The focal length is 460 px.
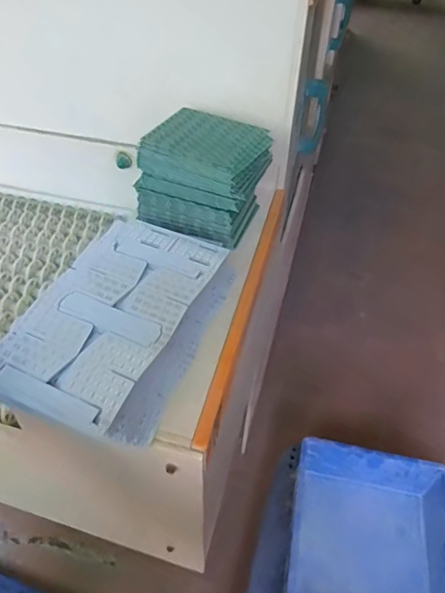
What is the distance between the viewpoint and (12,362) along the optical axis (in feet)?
1.345

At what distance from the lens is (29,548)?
1.343m

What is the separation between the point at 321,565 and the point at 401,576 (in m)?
0.182

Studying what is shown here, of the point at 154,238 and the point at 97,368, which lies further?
the point at 154,238

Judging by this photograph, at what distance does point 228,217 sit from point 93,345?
23.0 centimetres

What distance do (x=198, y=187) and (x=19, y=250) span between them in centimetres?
37.7

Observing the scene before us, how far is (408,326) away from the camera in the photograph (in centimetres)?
195.1

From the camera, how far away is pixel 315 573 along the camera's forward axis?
1.129 meters

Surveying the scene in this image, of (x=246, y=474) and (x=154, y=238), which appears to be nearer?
(x=154, y=238)

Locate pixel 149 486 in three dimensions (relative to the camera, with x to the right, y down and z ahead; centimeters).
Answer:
(-11.1, 28.7, 70.2)

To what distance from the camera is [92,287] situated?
472 mm

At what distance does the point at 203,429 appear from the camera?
1.377ft

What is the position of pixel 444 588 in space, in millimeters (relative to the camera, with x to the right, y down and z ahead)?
(478, 628, 1017)

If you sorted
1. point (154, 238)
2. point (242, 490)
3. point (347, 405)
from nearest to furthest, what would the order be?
point (154, 238) → point (242, 490) → point (347, 405)

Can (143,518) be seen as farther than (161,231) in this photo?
Yes

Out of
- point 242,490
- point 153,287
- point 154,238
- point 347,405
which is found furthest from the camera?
point 347,405

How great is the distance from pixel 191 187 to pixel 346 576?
41.18 inches

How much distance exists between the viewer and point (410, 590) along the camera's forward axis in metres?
1.082

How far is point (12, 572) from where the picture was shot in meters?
1.320

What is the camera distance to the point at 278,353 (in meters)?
1.675

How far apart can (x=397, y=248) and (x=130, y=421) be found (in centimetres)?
216.7

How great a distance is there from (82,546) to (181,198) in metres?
1.199

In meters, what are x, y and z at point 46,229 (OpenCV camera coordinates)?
(-0.304, -0.116, 0.789)
